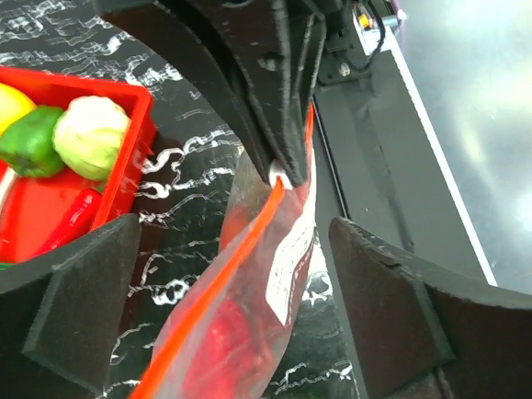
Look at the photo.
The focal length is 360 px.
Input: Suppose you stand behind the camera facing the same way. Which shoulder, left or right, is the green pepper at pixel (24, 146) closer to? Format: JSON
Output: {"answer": "left"}
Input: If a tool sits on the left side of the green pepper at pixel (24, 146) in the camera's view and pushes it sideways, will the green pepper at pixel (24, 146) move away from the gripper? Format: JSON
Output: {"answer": "no"}
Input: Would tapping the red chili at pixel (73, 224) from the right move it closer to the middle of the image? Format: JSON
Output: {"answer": "no"}
